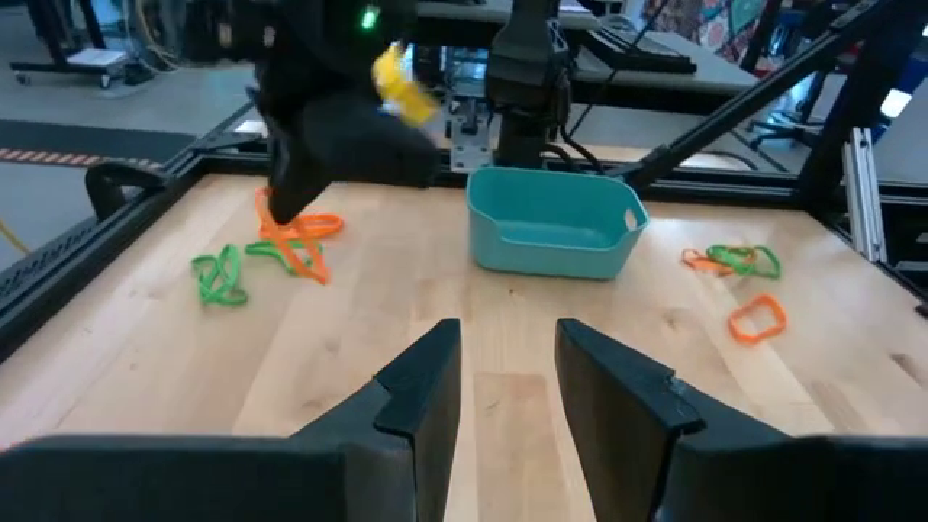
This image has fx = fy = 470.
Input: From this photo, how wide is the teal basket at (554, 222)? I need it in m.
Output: 0.142 m.
